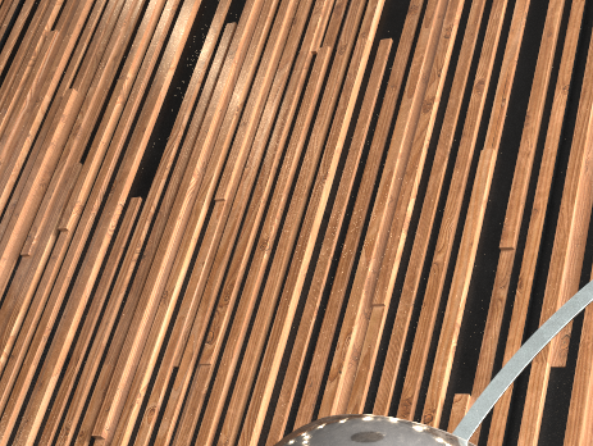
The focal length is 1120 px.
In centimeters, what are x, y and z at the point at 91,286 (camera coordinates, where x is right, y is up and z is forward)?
(-75, -24, 415)

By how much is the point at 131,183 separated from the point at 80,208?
236 millimetres

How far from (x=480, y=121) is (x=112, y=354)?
58.2 inches

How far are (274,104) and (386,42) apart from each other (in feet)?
1.53

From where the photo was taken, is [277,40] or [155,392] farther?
[277,40]

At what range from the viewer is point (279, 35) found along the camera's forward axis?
4.41 metres

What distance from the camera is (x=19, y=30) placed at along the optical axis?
5.47 meters

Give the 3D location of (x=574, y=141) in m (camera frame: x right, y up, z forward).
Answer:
(0.84, 0.24, 3.38)

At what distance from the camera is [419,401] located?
315cm

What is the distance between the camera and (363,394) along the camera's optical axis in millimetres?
3245

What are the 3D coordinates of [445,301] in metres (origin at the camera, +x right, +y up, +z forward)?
(0.44, -0.24, 3.31)

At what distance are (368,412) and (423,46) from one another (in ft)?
4.53

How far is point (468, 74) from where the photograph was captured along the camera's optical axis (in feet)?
12.5

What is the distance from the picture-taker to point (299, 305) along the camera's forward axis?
3.59m

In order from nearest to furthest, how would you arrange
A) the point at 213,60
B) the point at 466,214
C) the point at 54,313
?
the point at 466,214 → the point at 54,313 → the point at 213,60

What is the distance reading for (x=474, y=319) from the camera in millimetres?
3222

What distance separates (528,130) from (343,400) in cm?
102

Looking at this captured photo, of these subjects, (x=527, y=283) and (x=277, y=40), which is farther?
(x=277, y=40)

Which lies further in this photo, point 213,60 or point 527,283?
point 213,60

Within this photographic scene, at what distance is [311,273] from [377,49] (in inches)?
37.1

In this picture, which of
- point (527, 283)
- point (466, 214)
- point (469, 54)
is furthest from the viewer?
point (469, 54)

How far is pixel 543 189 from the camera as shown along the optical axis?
333 cm

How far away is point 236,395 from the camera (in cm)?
347
